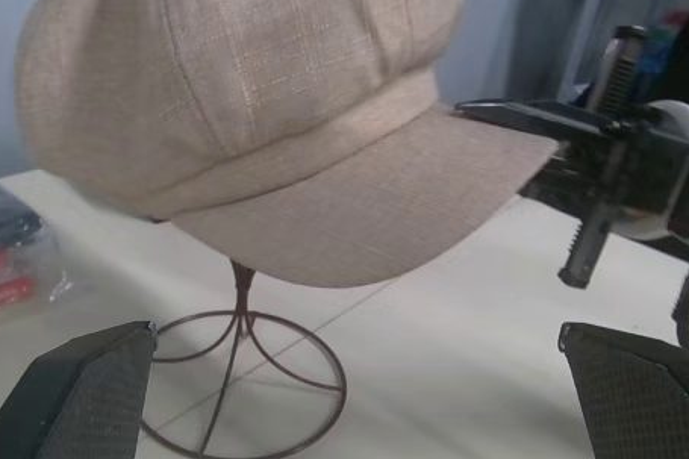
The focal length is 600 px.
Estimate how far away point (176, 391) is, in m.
0.388
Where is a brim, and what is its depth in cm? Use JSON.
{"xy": [392, 206], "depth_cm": 22.2}
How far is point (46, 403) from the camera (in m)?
0.068
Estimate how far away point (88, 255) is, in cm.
50.7
